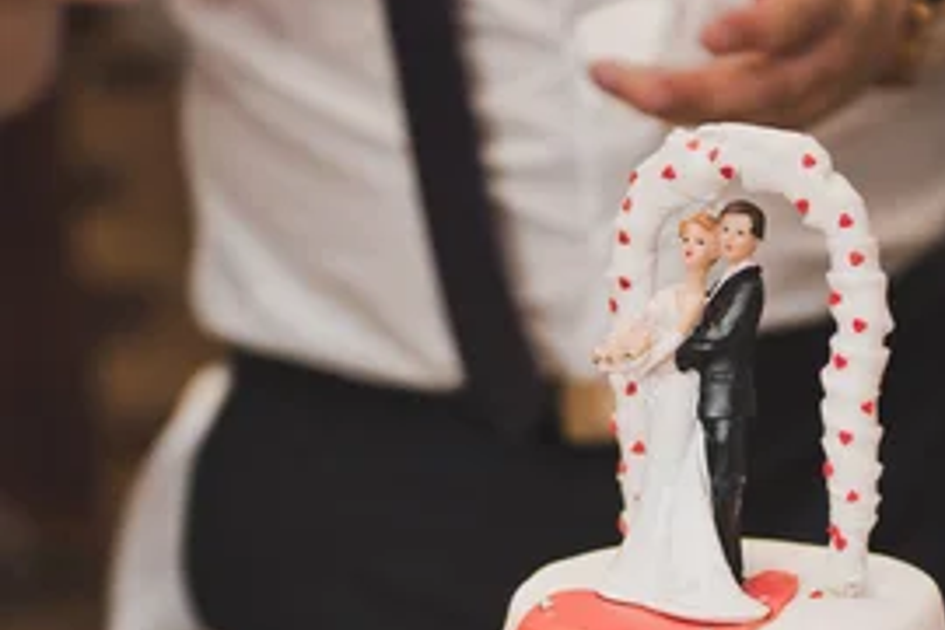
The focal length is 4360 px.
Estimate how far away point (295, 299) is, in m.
2.236
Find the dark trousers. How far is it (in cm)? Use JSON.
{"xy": [463, 516], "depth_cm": 222.5}
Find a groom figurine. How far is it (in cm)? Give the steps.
Pixel: (729, 365)
Endpoints: (736, 201), (736, 582)
Span in pixels = 582 - 201 = 381 px
Physical span ≈ 13.4 cm
Distance = focal length · physical span / span in pixels = 4360 · 13.4 / 381 = 153.3 cm
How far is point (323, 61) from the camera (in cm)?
218.5
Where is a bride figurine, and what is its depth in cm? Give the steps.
Pixel: (673, 456)
Endpoints: (677, 614), (684, 218)
Span in pixels = √((684 - 677)² + (614 - 218)²) = 396 px
Physical span ≈ 13.9 cm
Distance = focal length · physical span / span in pixels = 4360 · 13.9 / 396 = 153.0 cm
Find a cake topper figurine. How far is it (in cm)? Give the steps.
Pixel: (719, 365)
Endpoints: (712, 621), (747, 124)
Span in pixels = √((747 - 712)² + (621 - 124)²) = 498 px
Physical span ≈ 17.6 cm
Distance = focal length · physical span / span in pixels = 4360 · 17.6 / 498 = 154.1 cm
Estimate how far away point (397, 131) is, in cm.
217.1
